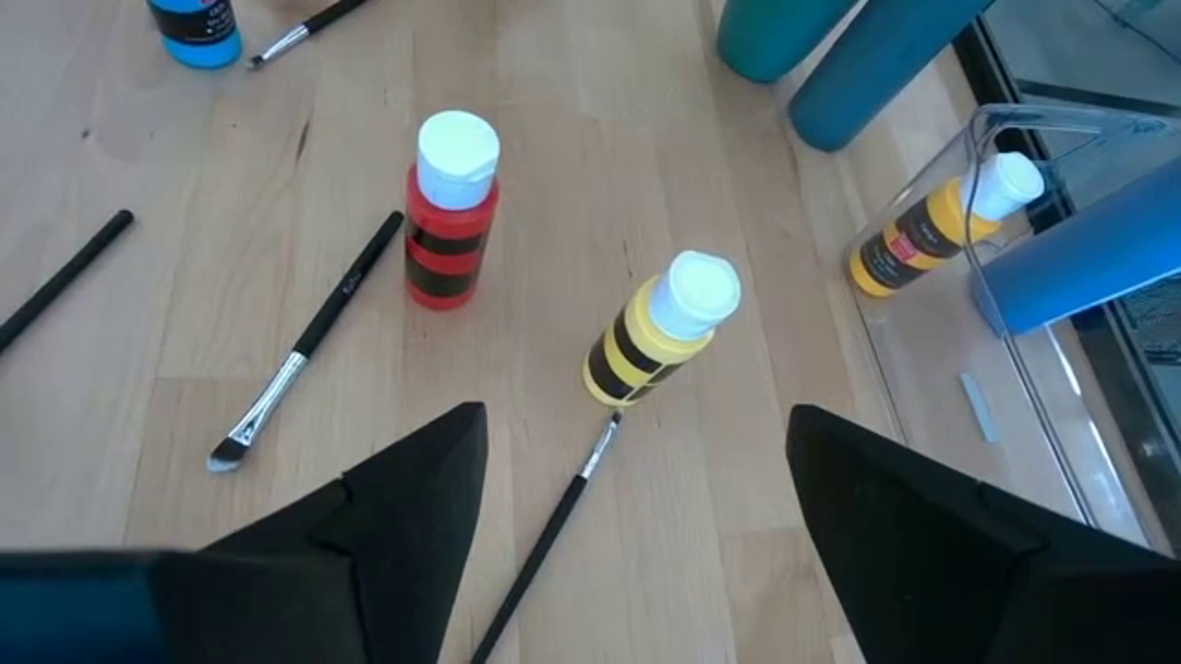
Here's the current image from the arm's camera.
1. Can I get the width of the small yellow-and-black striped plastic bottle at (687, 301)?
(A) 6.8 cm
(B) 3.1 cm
(B) 3.1 cm
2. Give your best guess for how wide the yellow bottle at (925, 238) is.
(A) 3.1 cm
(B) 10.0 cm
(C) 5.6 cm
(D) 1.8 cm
(A) 3.1 cm
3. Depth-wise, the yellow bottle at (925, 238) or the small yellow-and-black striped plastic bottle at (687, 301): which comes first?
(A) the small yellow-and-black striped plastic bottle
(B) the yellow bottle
(A) the small yellow-and-black striped plastic bottle
